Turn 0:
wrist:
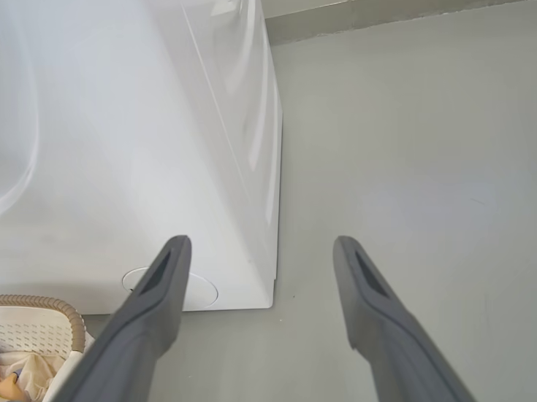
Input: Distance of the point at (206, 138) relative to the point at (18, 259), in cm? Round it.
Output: 26
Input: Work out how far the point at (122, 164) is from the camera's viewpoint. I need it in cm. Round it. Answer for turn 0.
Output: 24
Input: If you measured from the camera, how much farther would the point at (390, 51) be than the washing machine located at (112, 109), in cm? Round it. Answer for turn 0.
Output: 52
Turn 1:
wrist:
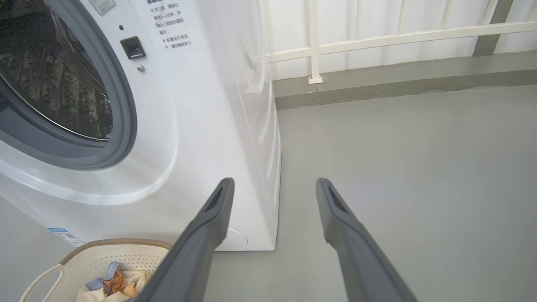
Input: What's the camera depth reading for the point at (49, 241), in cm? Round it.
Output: 59
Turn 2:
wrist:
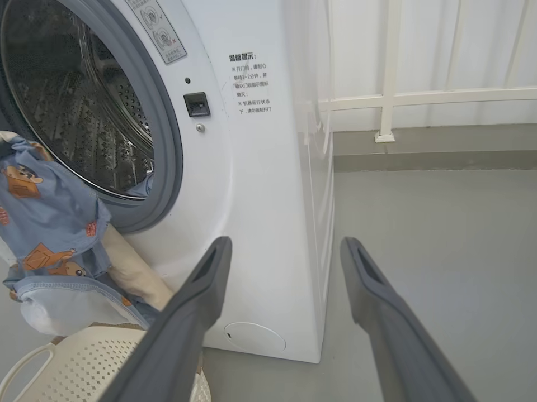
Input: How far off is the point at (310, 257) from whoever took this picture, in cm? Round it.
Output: 31
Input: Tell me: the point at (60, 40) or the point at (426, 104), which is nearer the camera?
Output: point at (60, 40)
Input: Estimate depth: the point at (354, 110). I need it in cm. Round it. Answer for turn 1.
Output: 86
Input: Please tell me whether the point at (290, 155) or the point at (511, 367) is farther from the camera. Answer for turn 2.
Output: point at (511, 367)
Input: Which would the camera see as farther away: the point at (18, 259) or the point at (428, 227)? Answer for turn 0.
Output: point at (428, 227)
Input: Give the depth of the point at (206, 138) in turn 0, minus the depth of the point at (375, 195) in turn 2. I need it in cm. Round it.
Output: -59
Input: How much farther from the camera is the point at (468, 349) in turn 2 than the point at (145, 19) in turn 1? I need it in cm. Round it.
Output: 25
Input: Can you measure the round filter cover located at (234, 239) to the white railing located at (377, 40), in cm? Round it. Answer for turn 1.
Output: 95
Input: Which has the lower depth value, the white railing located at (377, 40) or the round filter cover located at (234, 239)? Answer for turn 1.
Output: round filter cover
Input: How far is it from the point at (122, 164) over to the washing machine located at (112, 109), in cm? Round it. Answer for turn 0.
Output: 5
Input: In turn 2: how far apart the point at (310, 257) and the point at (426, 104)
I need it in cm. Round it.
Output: 92
